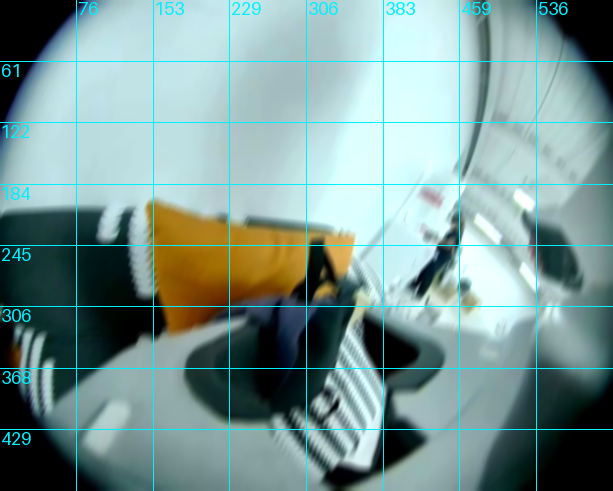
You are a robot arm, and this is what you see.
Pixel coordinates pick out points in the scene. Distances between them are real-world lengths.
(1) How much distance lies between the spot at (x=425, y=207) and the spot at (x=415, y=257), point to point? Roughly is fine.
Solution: I'd say 15 inches.
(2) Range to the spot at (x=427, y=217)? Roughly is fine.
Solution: The camera is 34 inches from the spot at (x=427, y=217).
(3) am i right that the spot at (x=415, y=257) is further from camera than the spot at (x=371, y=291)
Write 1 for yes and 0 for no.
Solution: 1
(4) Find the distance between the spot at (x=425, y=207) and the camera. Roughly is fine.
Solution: Close to 34 inches.
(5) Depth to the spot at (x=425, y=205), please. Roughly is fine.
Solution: Around 34 inches.
